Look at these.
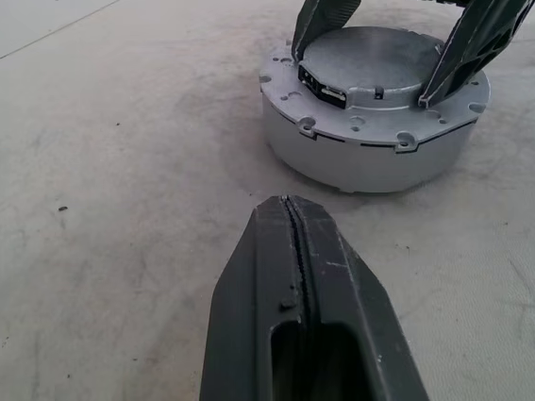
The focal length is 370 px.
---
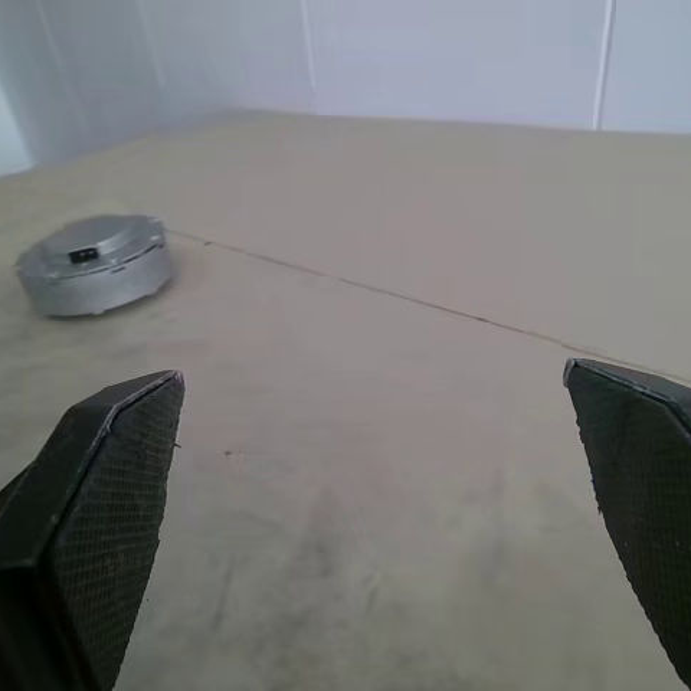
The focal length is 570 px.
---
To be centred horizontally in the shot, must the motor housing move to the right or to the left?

right

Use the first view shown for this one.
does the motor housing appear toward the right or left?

right

